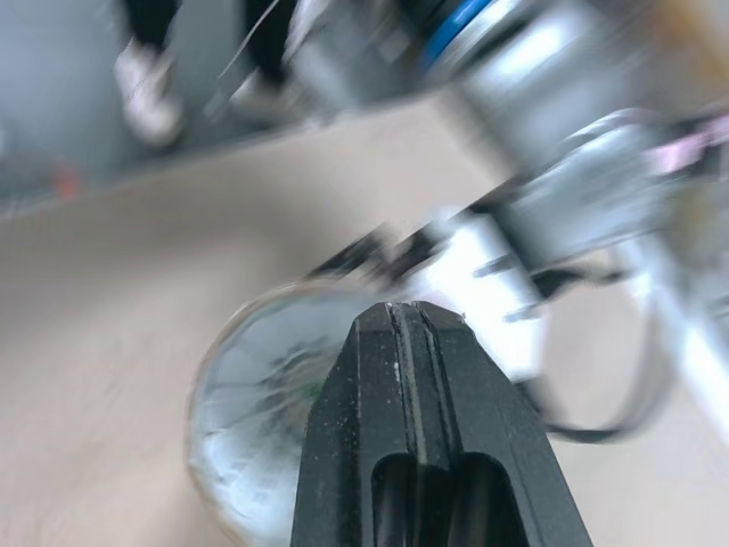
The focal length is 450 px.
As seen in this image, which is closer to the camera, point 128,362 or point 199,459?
point 199,459

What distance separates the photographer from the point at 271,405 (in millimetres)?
116

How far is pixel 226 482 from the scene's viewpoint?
0.346 feet

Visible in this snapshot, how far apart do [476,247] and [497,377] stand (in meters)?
0.11

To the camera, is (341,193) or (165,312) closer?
(165,312)

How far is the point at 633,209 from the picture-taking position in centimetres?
16.3

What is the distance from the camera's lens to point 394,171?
1.126ft

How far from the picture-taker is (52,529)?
0.17 m

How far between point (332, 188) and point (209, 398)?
0.21 metres

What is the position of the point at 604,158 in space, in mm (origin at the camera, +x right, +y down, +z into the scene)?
(88, -42, 165)

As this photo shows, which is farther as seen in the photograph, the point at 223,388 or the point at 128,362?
the point at 128,362

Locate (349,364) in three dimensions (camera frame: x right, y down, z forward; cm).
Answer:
(-0.3, 1.5, 7.3)

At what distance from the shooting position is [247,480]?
0.350 ft

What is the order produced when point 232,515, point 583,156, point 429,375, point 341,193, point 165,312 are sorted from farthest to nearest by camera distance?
1. point 341,193
2. point 165,312
3. point 583,156
4. point 232,515
5. point 429,375

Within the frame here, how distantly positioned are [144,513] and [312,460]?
0.17 meters

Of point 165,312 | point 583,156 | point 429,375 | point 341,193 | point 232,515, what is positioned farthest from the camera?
point 341,193

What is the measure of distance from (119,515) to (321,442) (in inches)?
6.72

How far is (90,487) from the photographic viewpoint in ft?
0.59

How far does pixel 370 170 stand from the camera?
330mm

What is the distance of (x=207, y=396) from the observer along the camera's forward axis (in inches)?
4.39

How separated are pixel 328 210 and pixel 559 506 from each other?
10.04 inches

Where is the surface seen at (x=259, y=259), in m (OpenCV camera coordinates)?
(-0.061, -0.008, 0.255)

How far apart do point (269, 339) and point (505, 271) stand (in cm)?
10.0
